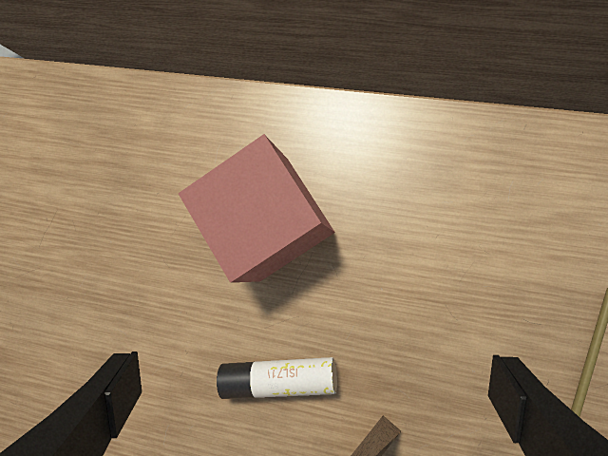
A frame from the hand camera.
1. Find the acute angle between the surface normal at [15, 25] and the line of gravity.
90°.
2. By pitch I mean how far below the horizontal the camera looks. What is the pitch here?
78°.
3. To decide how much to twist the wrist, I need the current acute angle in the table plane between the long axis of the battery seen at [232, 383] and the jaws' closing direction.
5°.
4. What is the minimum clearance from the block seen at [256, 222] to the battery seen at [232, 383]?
0.048 metres.
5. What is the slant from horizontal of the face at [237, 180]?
0°.
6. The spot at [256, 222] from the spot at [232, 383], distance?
0.101 metres.
